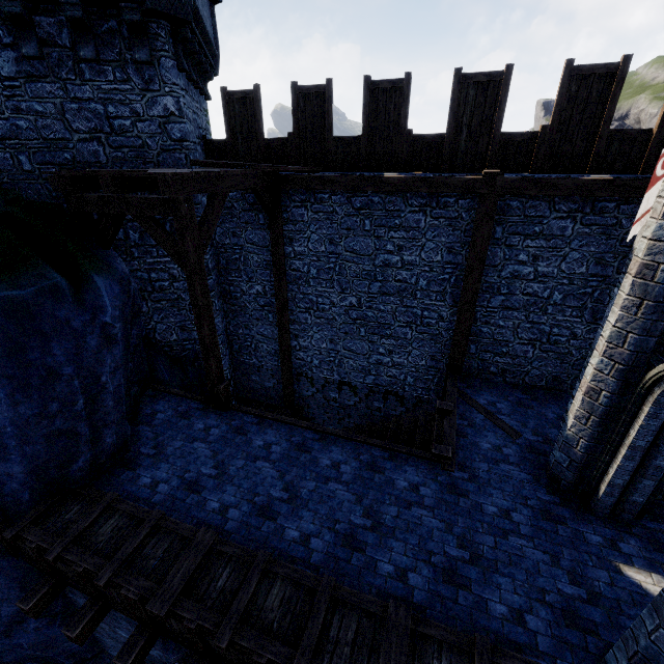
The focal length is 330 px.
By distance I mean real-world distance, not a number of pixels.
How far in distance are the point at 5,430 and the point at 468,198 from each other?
9740mm

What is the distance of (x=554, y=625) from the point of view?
4.23 meters

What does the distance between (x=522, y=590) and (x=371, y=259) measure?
6.98 metres

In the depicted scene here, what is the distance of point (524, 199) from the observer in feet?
22.9

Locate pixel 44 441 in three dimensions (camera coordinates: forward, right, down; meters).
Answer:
(5.73, -4.97, 1.89)

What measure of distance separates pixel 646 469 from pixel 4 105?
13.3 metres

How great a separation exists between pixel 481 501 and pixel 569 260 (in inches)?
211

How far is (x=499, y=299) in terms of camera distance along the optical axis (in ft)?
26.3

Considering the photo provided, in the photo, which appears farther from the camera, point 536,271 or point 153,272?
point 153,272

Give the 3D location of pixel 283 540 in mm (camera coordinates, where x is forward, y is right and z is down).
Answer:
(5191, -754, 3253)

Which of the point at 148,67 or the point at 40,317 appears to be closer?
the point at 40,317

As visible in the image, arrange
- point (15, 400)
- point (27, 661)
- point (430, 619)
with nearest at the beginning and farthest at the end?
1. point (430, 619)
2. point (15, 400)
3. point (27, 661)

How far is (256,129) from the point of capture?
9094mm

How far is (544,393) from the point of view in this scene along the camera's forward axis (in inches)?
332

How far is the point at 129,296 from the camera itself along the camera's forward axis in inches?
271

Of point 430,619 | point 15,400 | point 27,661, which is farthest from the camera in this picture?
point 27,661

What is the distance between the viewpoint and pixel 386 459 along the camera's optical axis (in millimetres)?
6598

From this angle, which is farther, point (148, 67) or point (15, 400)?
point (148, 67)

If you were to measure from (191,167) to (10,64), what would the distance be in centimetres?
353

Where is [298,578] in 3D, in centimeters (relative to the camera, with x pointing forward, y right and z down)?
(468, -47, 347)

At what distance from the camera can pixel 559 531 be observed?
5301 millimetres

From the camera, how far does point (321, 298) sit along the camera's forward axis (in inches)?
380

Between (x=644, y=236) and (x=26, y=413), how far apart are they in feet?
31.7
